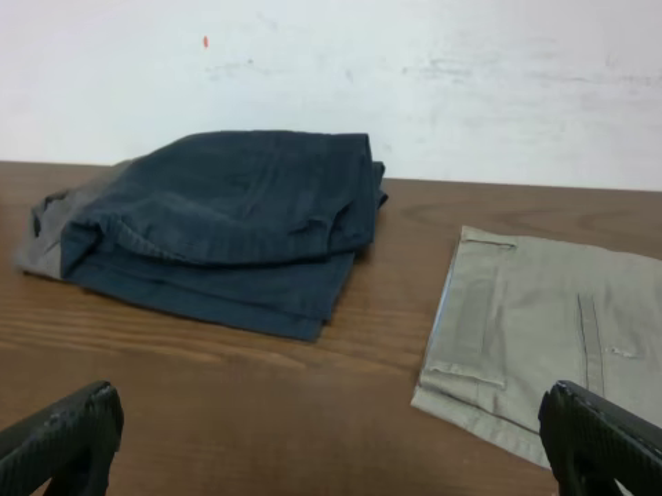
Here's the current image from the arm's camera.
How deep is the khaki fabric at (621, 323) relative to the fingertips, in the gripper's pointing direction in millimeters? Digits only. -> 232
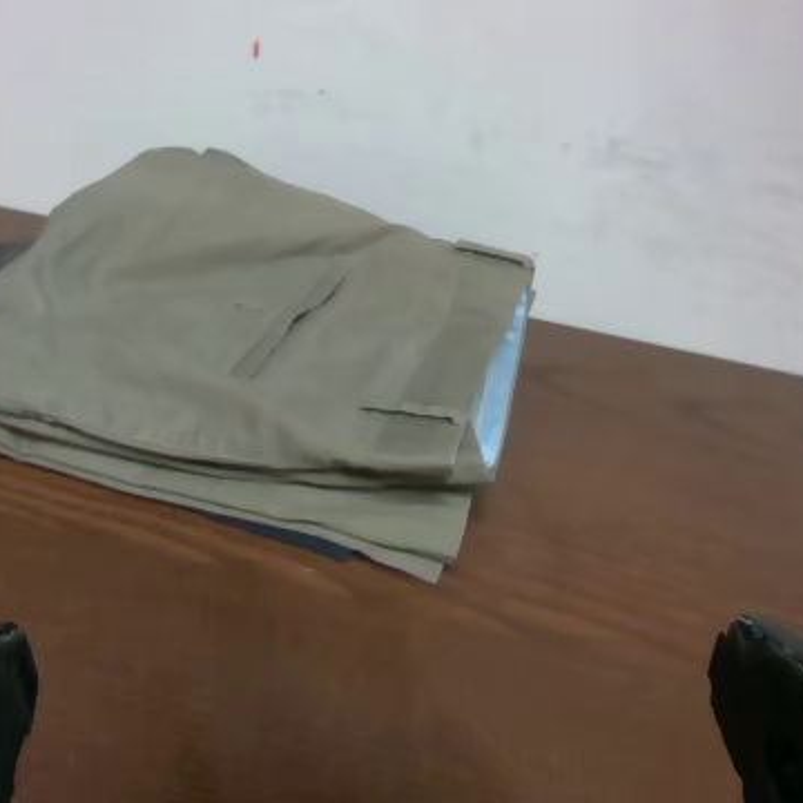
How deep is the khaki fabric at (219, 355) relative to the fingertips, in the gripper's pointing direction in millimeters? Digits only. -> 265
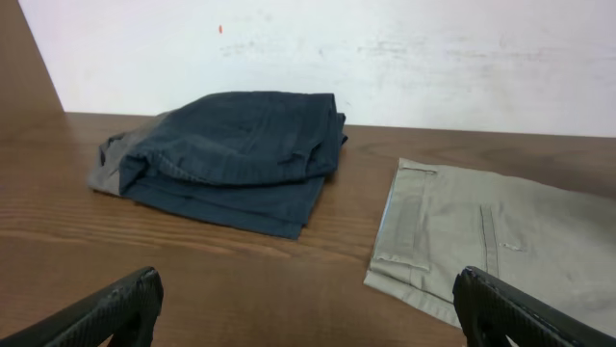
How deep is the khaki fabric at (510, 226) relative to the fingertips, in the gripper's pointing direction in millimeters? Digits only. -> 232
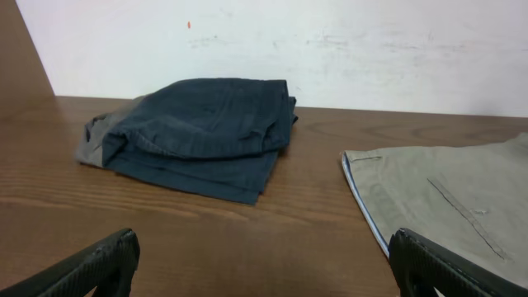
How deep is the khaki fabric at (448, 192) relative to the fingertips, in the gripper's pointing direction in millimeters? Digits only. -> 233
